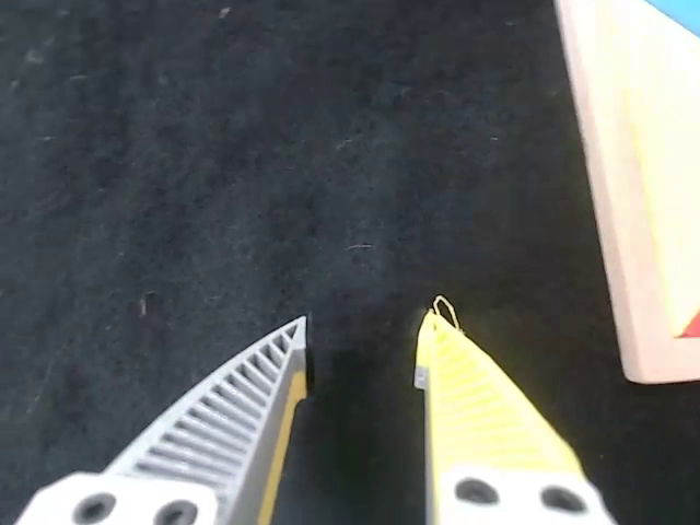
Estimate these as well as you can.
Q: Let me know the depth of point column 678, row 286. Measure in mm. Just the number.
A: 131
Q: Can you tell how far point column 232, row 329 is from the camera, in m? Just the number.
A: 0.137
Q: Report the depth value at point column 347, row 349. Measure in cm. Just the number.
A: 13.5
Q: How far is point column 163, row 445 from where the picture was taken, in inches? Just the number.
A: 3.3
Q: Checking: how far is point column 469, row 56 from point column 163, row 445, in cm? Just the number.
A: 12.8
